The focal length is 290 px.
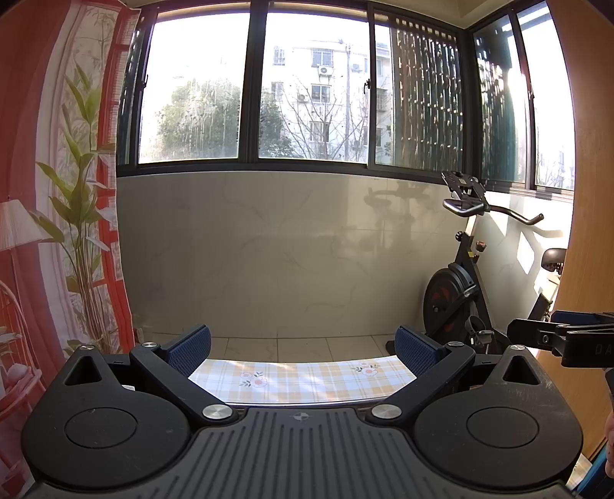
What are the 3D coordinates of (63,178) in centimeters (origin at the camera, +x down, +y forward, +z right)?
(-24.6, 61.7, -72.1)

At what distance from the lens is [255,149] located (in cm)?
159.5

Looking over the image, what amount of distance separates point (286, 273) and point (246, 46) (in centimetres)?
145.1

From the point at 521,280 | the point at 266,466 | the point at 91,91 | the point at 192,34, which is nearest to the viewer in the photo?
the point at 266,466

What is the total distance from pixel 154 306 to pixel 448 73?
8.462 ft

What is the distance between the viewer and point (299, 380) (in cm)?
62.4

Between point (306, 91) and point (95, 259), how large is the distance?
1.446 meters

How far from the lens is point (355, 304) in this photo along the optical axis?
171.2cm

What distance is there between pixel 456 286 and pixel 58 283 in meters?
1.674

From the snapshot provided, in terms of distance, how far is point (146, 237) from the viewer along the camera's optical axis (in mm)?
1509

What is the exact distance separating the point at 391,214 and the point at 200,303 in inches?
49.01

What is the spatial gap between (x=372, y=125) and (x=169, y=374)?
179.6 centimetres

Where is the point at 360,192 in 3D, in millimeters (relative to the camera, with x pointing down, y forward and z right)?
(-378, 1555, 330)

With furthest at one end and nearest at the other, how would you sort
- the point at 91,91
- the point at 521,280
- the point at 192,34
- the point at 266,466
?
the point at 192,34 > the point at 521,280 > the point at 91,91 > the point at 266,466

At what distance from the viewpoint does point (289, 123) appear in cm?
157.4

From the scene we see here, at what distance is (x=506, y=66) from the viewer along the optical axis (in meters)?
1.175

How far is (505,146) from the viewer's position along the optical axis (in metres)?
1.351

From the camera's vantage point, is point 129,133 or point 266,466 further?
point 129,133

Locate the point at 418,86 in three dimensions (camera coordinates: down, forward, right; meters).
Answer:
(-1.192, 1.599, 0.806)

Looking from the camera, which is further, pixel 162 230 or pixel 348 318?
pixel 348 318

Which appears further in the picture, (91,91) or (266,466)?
(91,91)

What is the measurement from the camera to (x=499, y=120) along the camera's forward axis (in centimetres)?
136.7

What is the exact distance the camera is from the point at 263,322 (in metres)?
1.687
